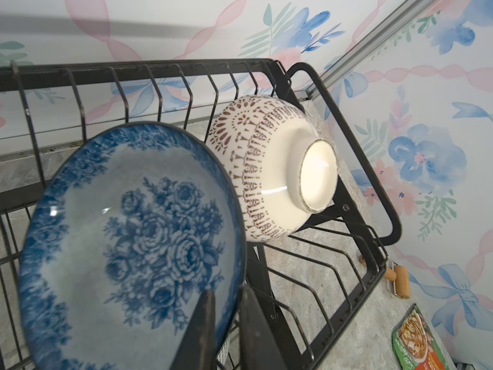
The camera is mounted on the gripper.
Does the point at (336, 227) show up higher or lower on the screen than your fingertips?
higher

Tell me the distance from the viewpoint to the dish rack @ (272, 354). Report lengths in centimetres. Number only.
6.4

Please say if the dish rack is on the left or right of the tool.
right

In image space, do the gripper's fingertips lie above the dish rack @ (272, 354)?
yes

